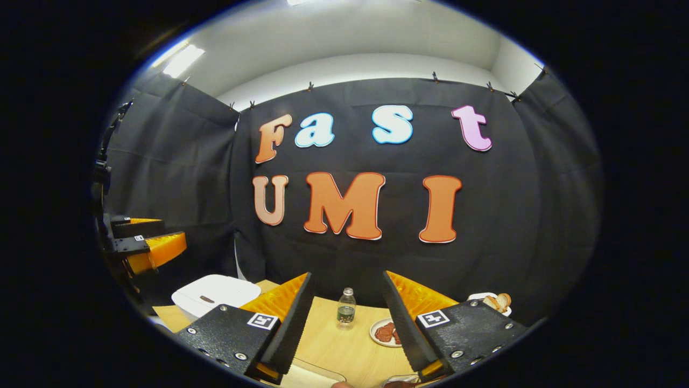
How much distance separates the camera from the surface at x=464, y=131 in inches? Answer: 22.6 inches
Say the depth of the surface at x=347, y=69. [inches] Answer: 35.1 inches
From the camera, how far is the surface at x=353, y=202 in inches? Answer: 28.1 inches
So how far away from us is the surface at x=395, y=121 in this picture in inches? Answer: 26.7 inches
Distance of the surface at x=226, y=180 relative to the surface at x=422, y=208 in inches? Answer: 43.3 inches
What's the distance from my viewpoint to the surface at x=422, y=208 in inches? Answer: 24.5 inches
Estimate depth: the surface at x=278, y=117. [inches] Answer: 35.2 inches
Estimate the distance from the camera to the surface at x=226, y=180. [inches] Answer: 35.0 inches
